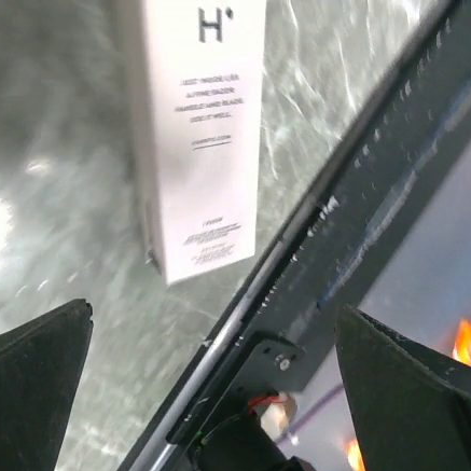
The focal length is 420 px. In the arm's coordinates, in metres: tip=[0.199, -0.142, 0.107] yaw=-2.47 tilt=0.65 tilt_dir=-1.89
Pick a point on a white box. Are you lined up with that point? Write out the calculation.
White box: pixel (193, 53)
Going straight down, the gripper lands at: (115, 208)
Gap right in the image ≈ 0.031 m
Gap up in the image ≈ 0.076 m
Image right, in the arm's axes = (cos(yaw), sin(yaw)) = (cos(-2.47), sin(-2.47)) = (-0.783, -0.622)
Image up, in the arm's axes = (-sin(yaw), cos(yaw)) = (0.622, -0.783)
Move = gap right * image right + gap up * image up = 0.031 * (-0.783, -0.622) + 0.076 * (0.622, -0.783) = (0.023, -0.079) m
Goal = tip + move = (0.199, -0.142) + (0.023, -0.079) = (0.222, -0.221) m
Distance to move = sqrt(0.023^2 + (-0.079)^2) = 0.082 m
Lined up (within 0.02 m)? 0.082 >= 0.02, so no
